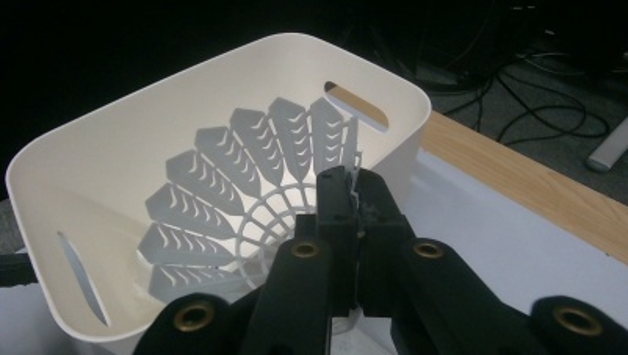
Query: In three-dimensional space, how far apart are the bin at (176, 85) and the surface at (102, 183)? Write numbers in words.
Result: ten centimetres
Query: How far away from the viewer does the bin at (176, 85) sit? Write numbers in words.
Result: twenty-eight centimetres
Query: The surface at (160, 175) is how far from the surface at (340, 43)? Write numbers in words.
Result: one hundred thirty-two centimetres
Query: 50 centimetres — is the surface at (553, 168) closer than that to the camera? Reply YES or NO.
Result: NO
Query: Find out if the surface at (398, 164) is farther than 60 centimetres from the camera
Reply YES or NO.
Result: NO
